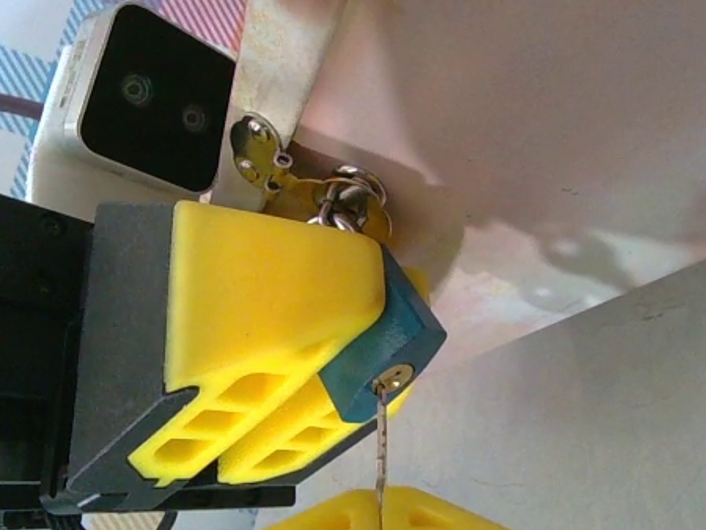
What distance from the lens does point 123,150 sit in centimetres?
16.3

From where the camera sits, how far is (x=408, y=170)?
115 millimetres

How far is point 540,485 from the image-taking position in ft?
0.708

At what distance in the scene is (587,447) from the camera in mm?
199

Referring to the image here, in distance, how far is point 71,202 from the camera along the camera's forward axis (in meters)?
0.166

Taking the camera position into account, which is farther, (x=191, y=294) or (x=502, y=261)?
(x=502, y=261)

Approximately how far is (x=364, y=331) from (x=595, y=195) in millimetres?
45

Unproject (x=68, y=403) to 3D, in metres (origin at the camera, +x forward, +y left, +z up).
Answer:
(0.135, 0.062, -0.030)

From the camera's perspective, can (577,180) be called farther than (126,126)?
No

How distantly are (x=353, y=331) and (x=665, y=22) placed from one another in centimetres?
6.3

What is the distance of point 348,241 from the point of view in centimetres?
10.9

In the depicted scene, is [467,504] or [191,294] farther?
[467,504]

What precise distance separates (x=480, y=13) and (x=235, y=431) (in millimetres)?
83

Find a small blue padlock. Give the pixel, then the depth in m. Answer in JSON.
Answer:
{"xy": [404, 331], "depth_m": 0.103}

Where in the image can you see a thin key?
(381, 452)

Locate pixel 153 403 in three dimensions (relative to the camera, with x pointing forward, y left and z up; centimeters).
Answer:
(9.9, 3.2, -2.2)

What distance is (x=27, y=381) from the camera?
0.134m

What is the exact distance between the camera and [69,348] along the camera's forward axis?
0.457 ft

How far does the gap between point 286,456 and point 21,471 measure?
0.188ft
